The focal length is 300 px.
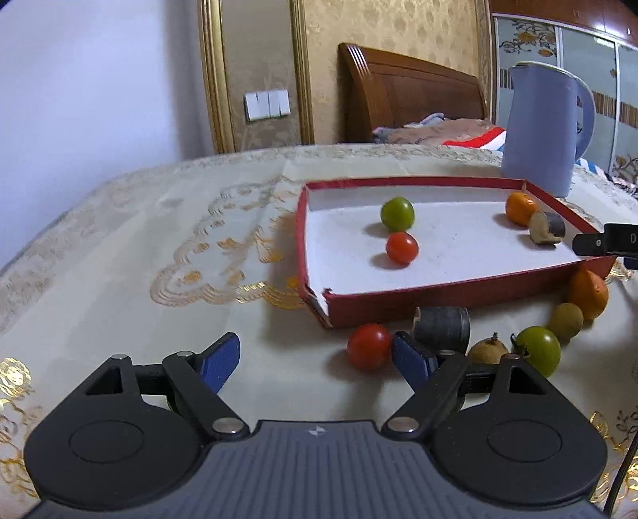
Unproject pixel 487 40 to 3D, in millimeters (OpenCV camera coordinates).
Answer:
(1672, -2195, 1916)

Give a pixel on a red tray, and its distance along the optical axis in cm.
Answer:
(446, 289), 17.2 cm

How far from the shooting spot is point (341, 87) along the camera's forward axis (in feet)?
3.713

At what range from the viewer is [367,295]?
0.166 metres

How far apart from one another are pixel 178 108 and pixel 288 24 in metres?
0.494

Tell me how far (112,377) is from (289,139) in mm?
1069

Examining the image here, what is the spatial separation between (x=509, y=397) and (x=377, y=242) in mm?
222

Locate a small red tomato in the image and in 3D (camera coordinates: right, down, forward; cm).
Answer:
(401,248), at (6.9, -1.4, 23.5)

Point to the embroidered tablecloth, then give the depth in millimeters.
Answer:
(140, 255), 286 millimeters

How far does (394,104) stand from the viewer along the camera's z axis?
1.243m

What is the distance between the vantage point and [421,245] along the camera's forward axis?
0.268 meters

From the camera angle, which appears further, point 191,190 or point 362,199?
point 191,190

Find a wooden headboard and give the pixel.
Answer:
[410,95]

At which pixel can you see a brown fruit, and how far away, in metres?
(484, 353), 0.139 metres

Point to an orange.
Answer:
(588, 293)

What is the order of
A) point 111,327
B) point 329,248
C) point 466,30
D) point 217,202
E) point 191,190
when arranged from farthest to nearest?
point 466,30
point 191,190
point 217,202
point 329,248
point 111,327

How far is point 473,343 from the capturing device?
0.170 m

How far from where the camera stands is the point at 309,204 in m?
0.331

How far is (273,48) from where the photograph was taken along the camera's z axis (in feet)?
2.681

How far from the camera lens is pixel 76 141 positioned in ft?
1.901

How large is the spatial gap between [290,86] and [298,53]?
0.138 m

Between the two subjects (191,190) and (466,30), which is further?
(466,30)

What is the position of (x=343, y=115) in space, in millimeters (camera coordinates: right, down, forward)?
(121, -664, 1198)
